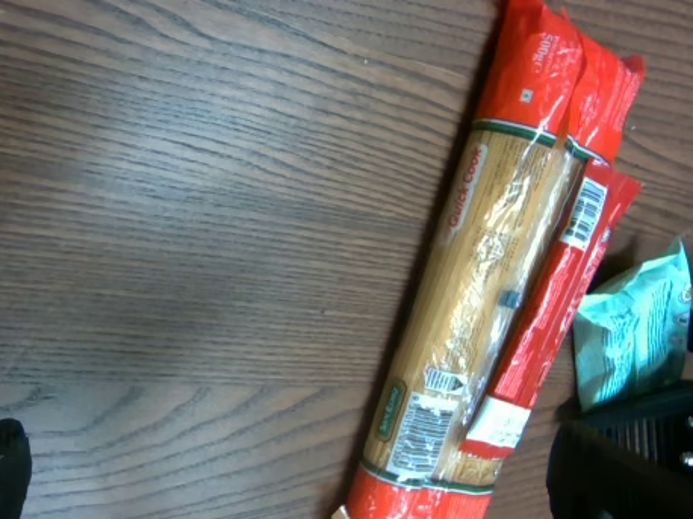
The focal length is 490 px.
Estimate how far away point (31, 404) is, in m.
0.20
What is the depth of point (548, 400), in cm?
32.0
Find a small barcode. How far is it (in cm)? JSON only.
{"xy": [587, 211], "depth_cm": 23.5}
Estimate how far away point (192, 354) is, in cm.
22.3
